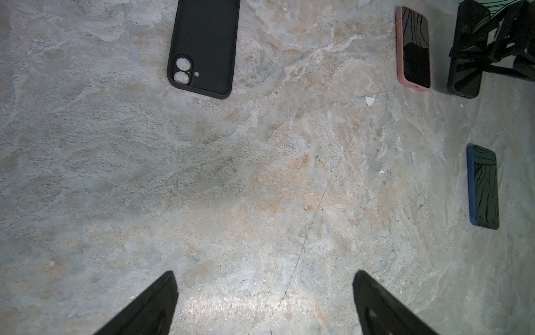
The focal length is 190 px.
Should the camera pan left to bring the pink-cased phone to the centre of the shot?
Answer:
No
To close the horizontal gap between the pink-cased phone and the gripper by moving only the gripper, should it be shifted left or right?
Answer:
Right
